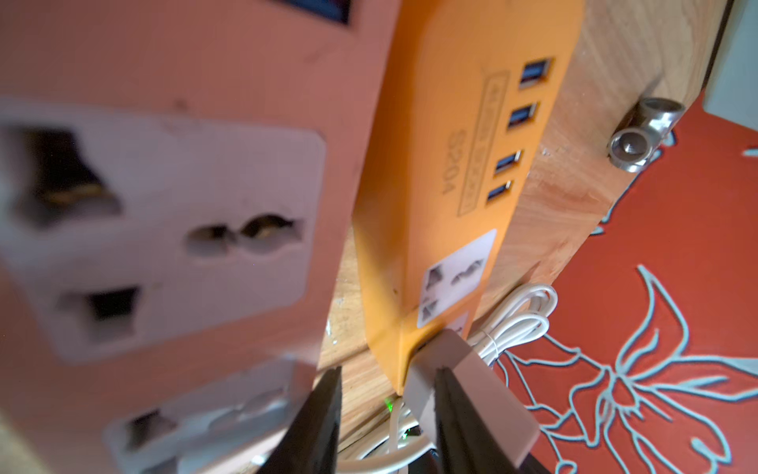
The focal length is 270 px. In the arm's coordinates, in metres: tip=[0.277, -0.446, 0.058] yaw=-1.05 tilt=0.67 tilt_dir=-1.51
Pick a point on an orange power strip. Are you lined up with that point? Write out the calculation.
Orange power strip: at (462, 175)
Going straight down, the gripper lands at: (334, 302)
Offset right in the image ≈ 0.028 m
Offset up in the image ≈ 0.067 m
Image right, in the arm's axes = (cos(yaw), sin(yaw)) = (cos(-1.05), sin(-1.05)) = (0.498, -0.867)
Image up, in the arm's axes = (-sin(yaw), cos(yaw)) = (0.867, 0.498)
Move = offset right × image right + offset up × image up = 0.028 × (0.498, -0.867) + 0.067 × (0.867, 0.498) = (0.072, 0.009) m
Goal = tip + move = (0.277, -0.446) + (0.072, 0.009) = (0.349, -0.437) m
Distance to move = √(0.072² + 0.009²) = 0.073 m
Lined up (within 0.02 m)? 0.073 ≥ 0.02, so no
